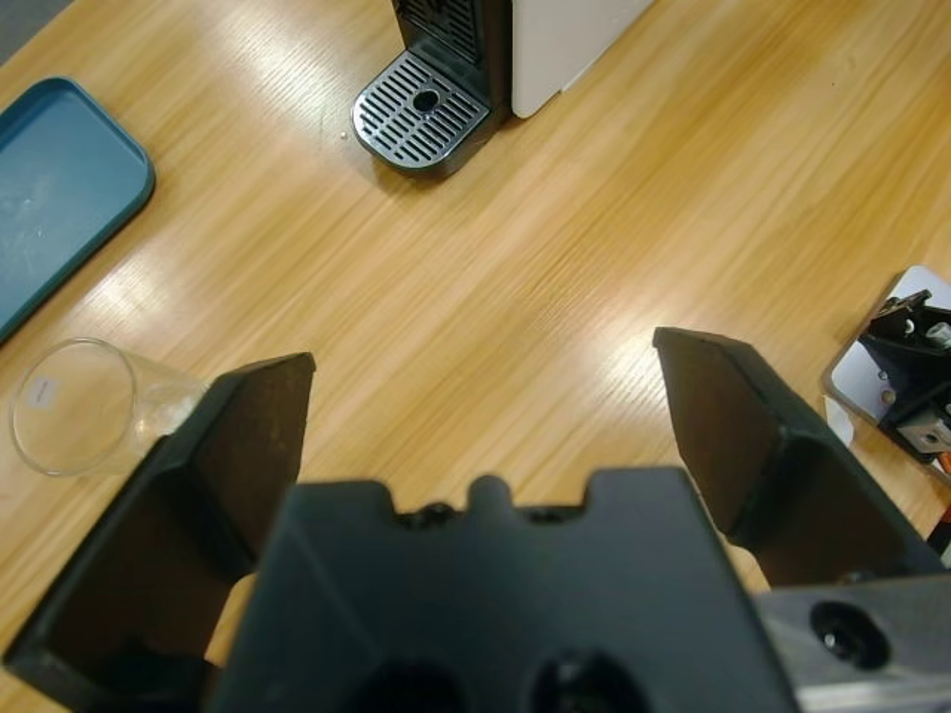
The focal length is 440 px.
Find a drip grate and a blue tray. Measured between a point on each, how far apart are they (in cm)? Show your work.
Drip grate: pixel (424, 122), depth ≈ 30.6 cm
Blue tray: pixel (52, 186), depth ≈ 33.4 cm
Offset in the image plane ≈ 29.8 cm
Depth offset = 33.4 - 30.6 = 2.8 cm
Total distance = sqrt(offset in the image plane^2 + depth offset^2) = sqrt(29.8^2 + 2.8^2) = 29.9 cm
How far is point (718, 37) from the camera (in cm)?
33.7
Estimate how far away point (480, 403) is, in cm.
29.3
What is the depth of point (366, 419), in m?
0.295
